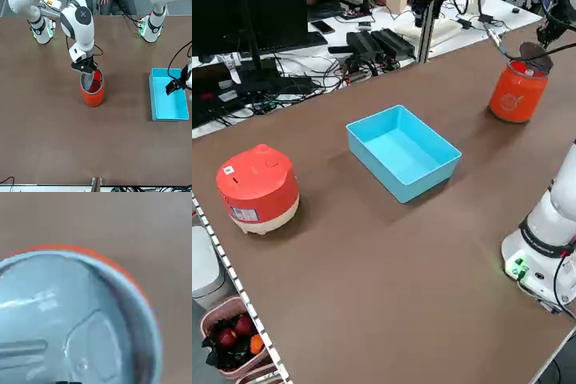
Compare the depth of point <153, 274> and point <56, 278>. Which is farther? point <153, 274>
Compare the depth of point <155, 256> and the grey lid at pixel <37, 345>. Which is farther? point <155, 256>
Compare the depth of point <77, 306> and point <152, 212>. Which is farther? point <152, 212>
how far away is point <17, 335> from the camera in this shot 16.4 cm
